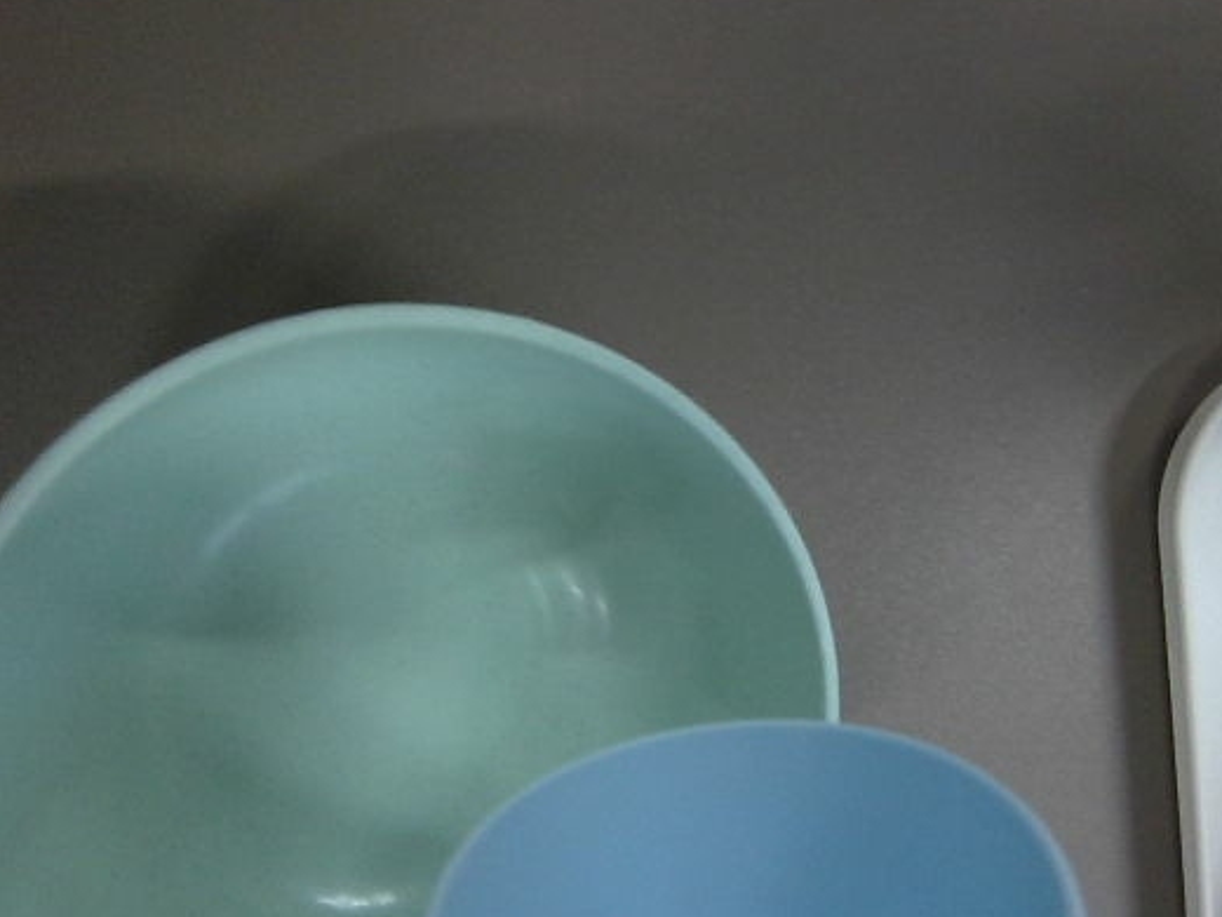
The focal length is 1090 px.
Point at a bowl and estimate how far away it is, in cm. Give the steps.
Location: (724, 866)
Edges: (440, 888), (1077, 888)
Size in pixels = 1077 − 440 = 637 px
Physical size ≈ 9.6 cm
Distance from the camera = focal length × physical size ÷ size in pixels = 1090 × 9.6 ÷ 637 = 16.4 cm
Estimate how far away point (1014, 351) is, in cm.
25.5
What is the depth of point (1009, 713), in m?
0.272
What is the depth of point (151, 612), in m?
0.198
